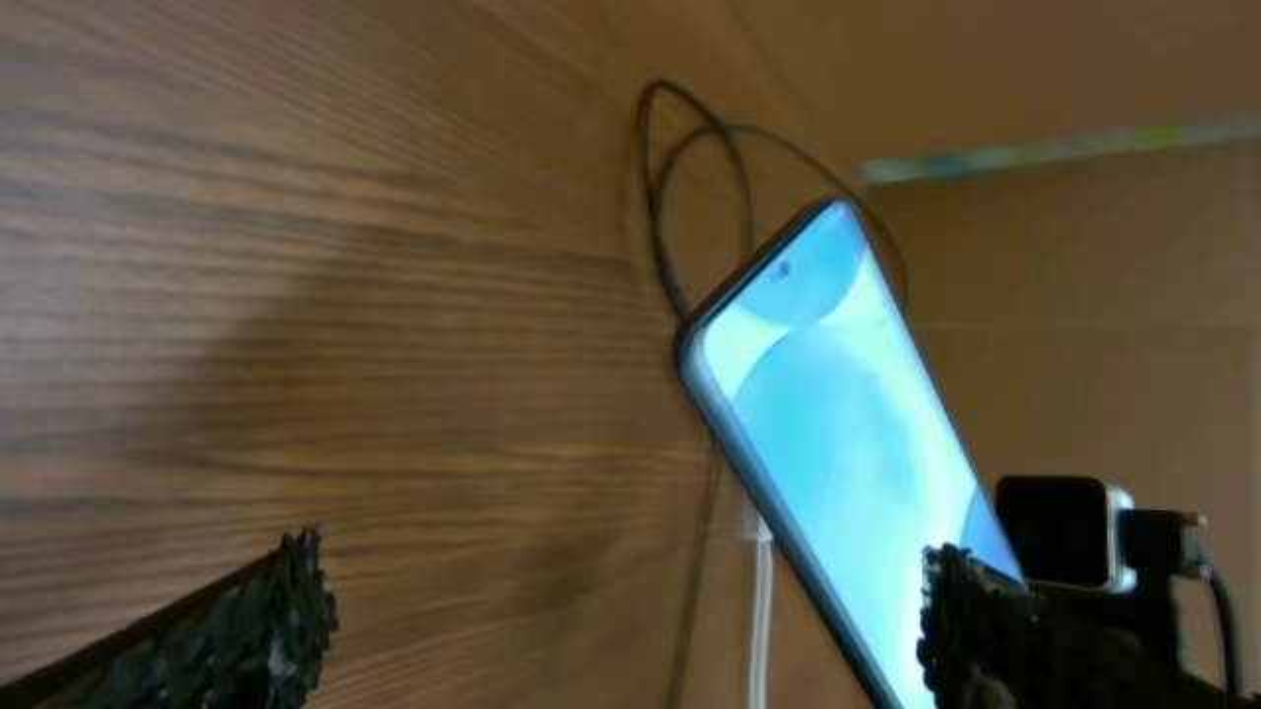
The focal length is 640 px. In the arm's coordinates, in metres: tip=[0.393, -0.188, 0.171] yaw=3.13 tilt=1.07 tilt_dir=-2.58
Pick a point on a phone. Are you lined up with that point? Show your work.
Phone: at (802, 373)
Going straight down, the gripper lands at: (129, 473)
Offset right in the picture ≈ 0.062 m
Offset up in the picture ≈ 0.032 m
Picture right, in the arm's axes = (cos(yaw), sin(yaw)) = (cos(3.13), sin(3.13)) = (-1.000, 0.012)
Picture up, in the arm's axes = (-sin(yaw), cos(yaw)) = (-0.012, -1.000)
Move = offset right × picture right + offset up × picture up = 0.062 × (-1.000, 0.012) + 0.032 × (-0.012, -1.000) = (-0.062, -0.031) m
Goal = tip + move = (0.393, -0.188) + (-0.062, -0.031) = (0.331, -0.219) m
Length of the move = √((-0.062)² + (-0.031)²) = 0.069 m
Lined up (within 0.02 m)? 0.069 ≥ 0.02, so no
